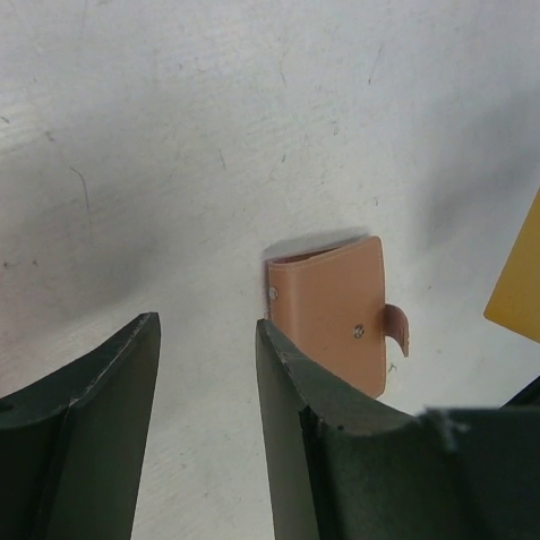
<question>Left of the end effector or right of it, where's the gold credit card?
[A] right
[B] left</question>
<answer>[A]</answer>
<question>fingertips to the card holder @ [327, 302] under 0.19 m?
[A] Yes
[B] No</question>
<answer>[A]</answer>
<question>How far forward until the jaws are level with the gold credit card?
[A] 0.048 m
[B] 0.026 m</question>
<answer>[A]</answer>
